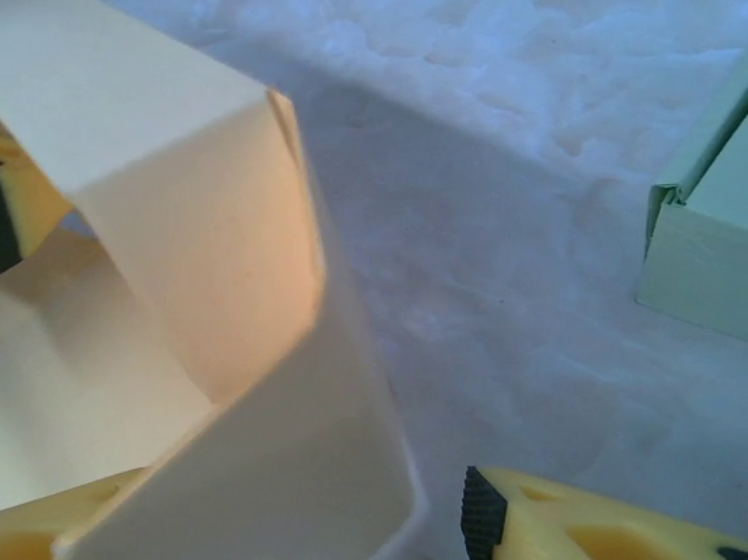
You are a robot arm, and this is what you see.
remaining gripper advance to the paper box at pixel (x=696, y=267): 47 millimetres.
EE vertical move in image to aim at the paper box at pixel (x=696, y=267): Up.
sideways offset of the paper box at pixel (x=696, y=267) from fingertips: 90 millimetres right.
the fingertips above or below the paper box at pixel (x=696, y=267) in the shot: Below.
